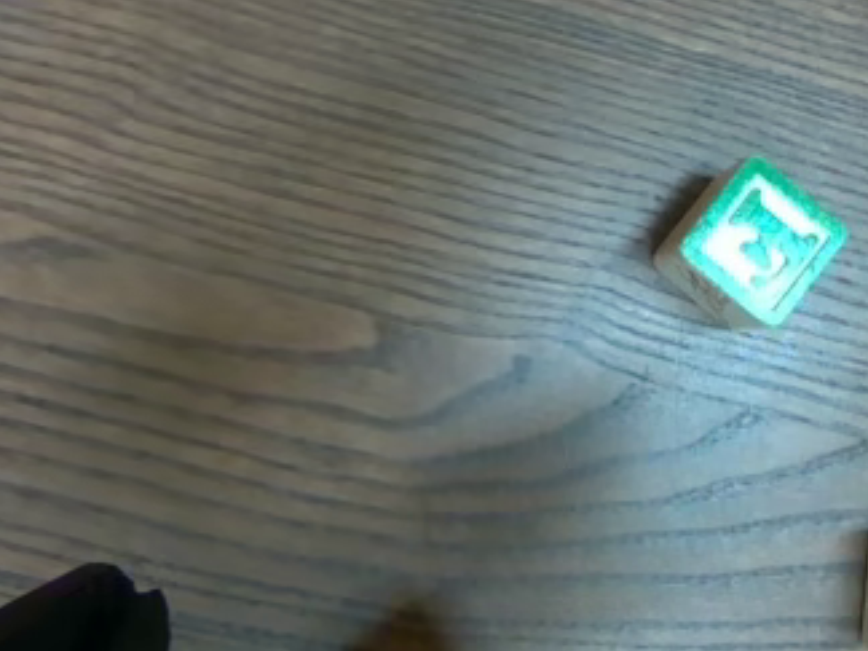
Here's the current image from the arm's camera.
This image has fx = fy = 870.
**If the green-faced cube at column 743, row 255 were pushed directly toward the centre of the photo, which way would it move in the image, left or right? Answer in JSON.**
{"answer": "left"}

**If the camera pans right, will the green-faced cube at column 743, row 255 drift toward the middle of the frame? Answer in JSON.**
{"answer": "yes"}

